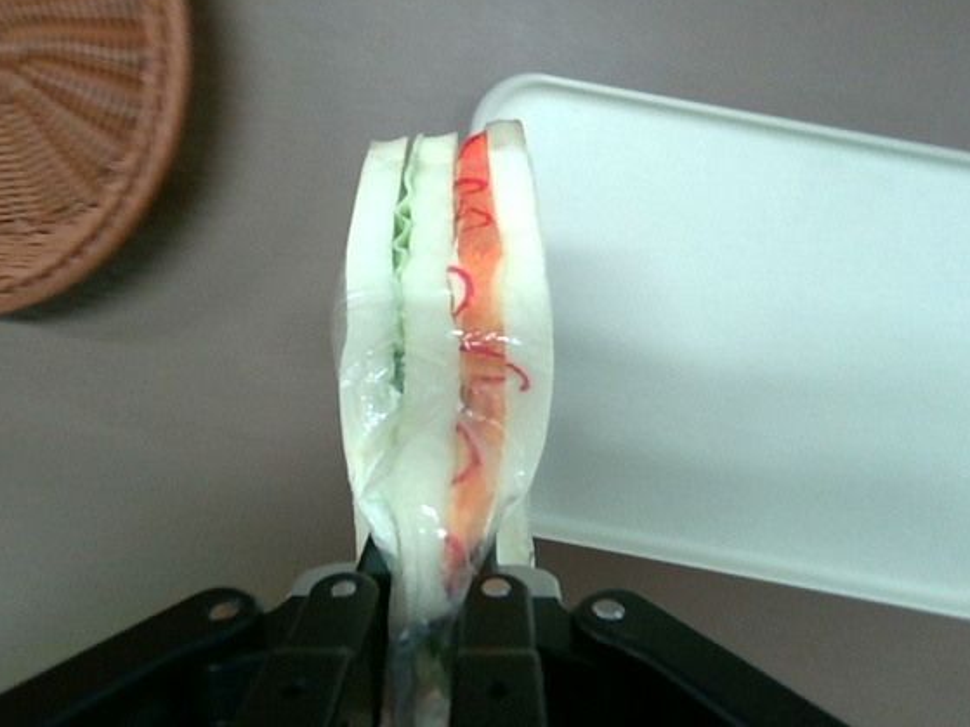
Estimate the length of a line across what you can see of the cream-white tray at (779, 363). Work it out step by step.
Physical span ~ 26.9 cm
Edges: (716, 569), (797, 121)
Span in pixels = sqrt((797 - 716)**2 + (569 - 121)**2) = 455 px
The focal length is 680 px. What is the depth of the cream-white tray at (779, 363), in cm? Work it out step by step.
Distance from the camera = focal length * physical span / span in pixels = 680 * 26.9 / 455 = 40.2 cm
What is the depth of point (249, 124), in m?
0.379
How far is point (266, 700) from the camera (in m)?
0.084
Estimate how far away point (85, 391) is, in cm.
41.9
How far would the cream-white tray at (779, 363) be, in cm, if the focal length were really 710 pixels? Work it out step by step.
Distance from the camera = focal length * physical span / span in pixels = 710 * 26.9 / 455 = 42.0 cm
